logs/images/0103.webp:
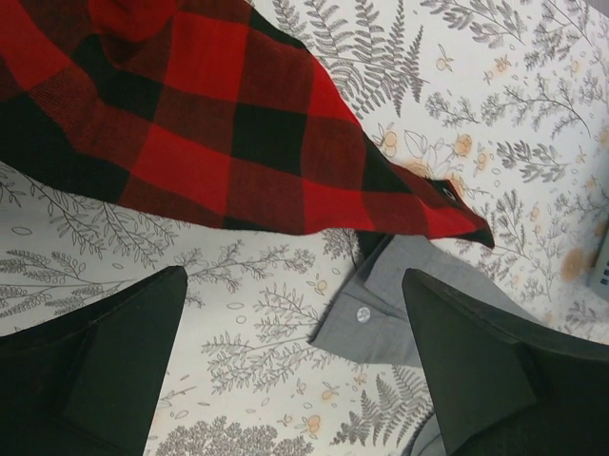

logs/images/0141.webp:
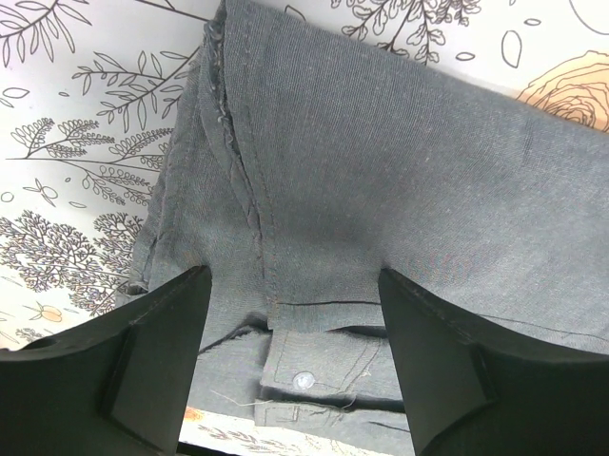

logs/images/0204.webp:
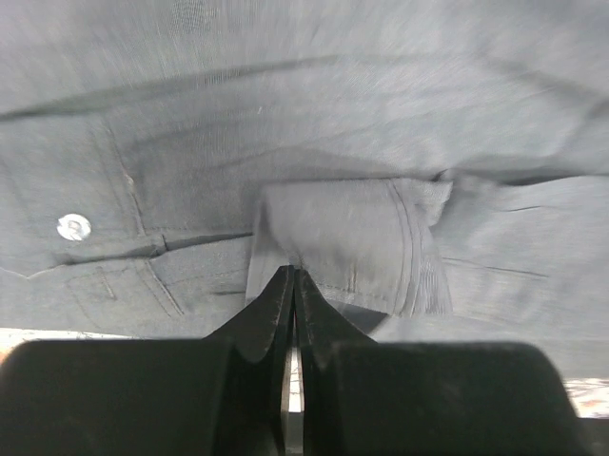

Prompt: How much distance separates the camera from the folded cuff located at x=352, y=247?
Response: about 151 mm

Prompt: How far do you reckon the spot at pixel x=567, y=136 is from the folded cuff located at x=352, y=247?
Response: about 88 mm

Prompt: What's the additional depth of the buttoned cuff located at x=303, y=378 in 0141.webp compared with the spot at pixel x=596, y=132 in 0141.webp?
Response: about 94 mm

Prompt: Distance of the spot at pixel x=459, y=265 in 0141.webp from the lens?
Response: about 141 mm

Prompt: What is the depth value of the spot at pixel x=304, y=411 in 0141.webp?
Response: about 212 mm

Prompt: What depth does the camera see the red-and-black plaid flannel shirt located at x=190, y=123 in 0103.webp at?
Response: about 177 mm

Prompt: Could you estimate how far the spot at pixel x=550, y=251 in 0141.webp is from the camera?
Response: about 132 mm

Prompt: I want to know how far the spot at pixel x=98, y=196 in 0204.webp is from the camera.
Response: about 151 mm

